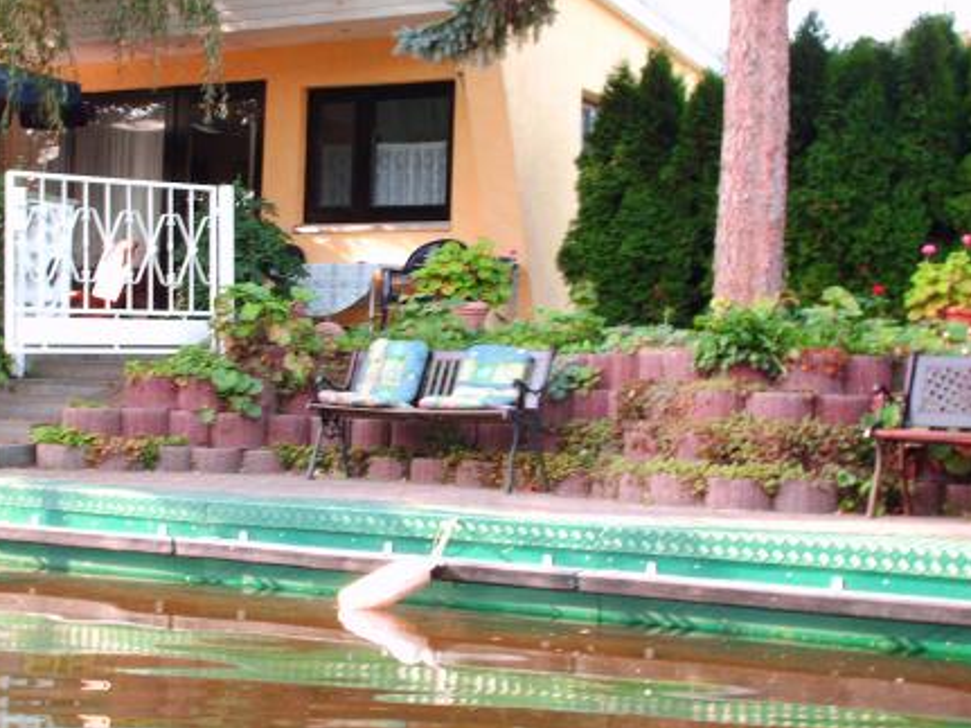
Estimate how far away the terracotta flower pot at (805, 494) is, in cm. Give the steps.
Edge pixels: (774, 496), (838, 498)
Actual span ~ 32.6 cm
Span in pixels = sqrt((838 - 774)**2 + (498 - 496)**2) = 64 px
Focal length ~ 1560 px
Depth = focal length * actual span / span in pixels = 1560 * 32.6 / 64 = 794.6 cm
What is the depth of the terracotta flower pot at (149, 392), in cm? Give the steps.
Edge pixels: (123, 390), (176, 392)
Actual span ~ 35.2 cm
Span in pixels = sqrt((176 - 123)**2 + (392 - 390)**2) = 53 px
Depth = focal length * actual span / span in pixels = 1560 * 35.2 / 53 = 1036.1 cm
